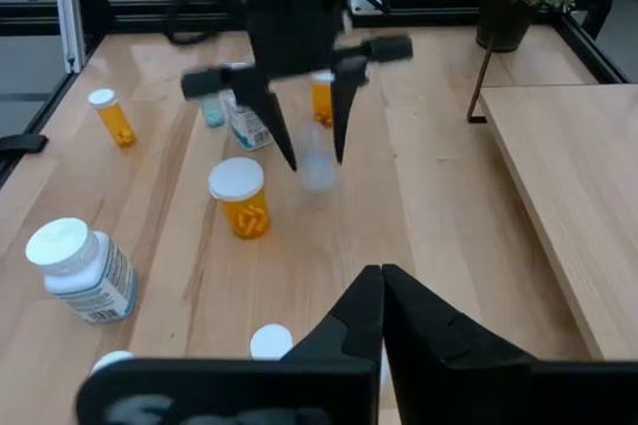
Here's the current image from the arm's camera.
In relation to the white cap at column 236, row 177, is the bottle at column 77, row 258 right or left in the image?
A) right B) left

B) left

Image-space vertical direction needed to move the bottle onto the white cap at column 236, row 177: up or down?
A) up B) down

A) up

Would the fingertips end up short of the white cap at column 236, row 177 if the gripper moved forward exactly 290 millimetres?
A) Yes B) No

B) No

